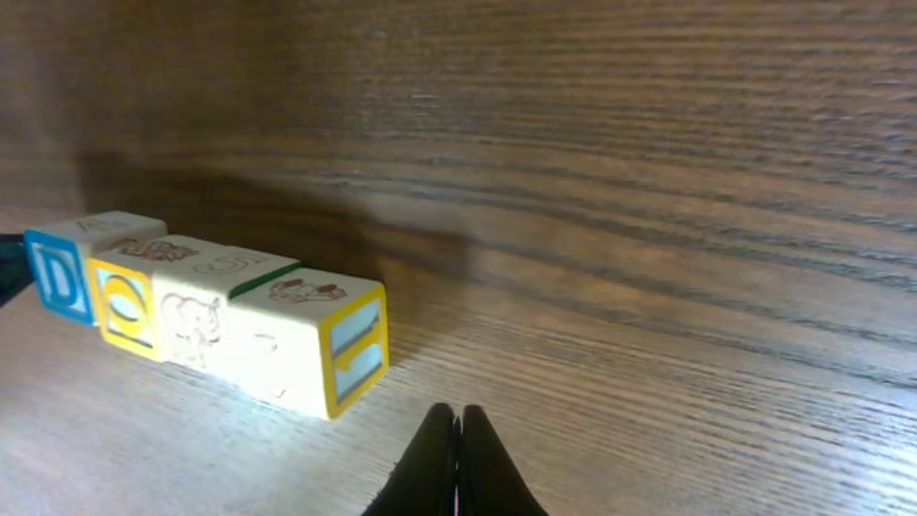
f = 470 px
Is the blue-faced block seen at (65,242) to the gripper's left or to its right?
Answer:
left
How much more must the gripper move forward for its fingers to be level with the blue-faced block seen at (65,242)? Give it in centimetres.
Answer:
6.3
